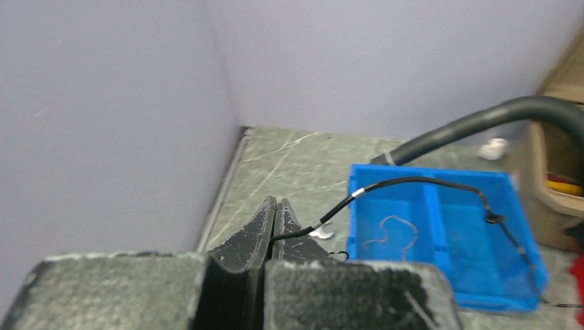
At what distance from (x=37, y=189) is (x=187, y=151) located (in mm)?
307

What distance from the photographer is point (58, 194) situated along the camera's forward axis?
33.9 centimetres

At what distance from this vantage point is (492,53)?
1.913 ft

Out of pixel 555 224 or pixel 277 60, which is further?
pixel 277 60

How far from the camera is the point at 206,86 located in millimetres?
661

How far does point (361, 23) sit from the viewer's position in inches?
23.34

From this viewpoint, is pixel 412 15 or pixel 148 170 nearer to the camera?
pixel 148 170

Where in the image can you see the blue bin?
(441, 206)

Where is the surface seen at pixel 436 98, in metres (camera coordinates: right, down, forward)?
(0.337, -0.158, 0.684)

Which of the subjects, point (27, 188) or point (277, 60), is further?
point (277, 60)

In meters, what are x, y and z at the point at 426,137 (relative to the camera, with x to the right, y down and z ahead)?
(0.292, -0.064, 0.640)

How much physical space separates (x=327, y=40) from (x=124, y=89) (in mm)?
414

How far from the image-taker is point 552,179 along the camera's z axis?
660 mm

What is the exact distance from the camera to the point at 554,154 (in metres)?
0.629

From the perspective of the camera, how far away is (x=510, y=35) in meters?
0.551

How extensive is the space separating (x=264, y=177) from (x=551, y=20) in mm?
643

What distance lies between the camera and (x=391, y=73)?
0.661 metres

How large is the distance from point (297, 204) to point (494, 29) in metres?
0.523
